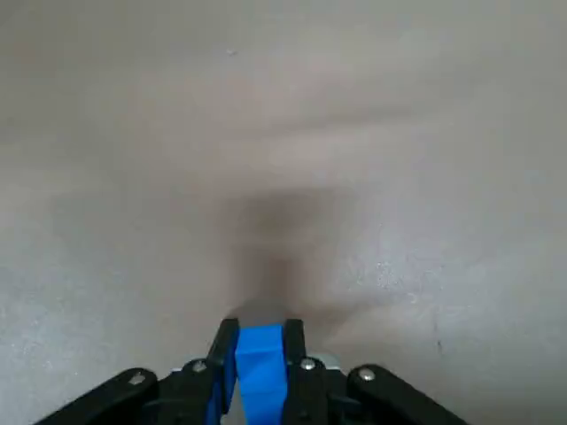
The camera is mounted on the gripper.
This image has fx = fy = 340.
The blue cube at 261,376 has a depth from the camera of 13.0 centimeters.
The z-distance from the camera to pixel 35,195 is 14.3 centimeters.
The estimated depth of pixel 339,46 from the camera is 13.7 centimeters.
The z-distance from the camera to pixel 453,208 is 15.0 centimeters.
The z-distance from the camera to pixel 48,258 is 14.7 centimeters.
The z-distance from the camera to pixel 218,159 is 14.3 centimeters.
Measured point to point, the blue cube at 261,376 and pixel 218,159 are 8.8 centimeters apart.
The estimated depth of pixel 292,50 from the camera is 13.6 centimeters.
